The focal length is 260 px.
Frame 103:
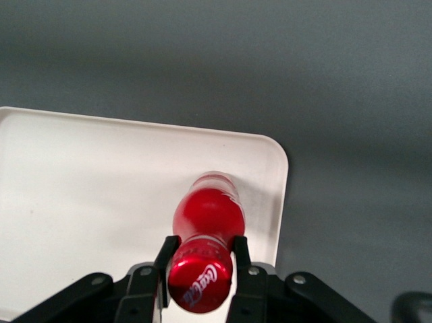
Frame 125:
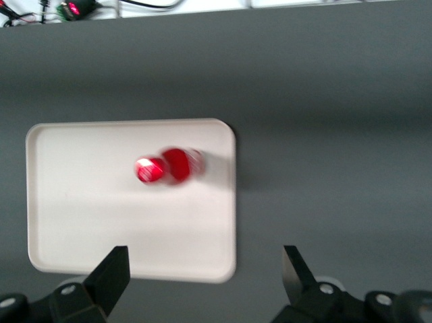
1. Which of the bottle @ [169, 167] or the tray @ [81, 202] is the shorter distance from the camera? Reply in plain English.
The bottle, it seems.
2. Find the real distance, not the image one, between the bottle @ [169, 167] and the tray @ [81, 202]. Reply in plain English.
~10.5in
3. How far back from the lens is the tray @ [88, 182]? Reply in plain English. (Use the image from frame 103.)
Approximately 12.2in.
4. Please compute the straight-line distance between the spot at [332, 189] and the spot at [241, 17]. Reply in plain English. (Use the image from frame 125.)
That's roughly 12.3in.
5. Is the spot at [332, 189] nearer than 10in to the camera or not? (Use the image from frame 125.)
no
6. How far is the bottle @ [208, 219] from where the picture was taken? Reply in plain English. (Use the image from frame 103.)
Roughly 5.6in.
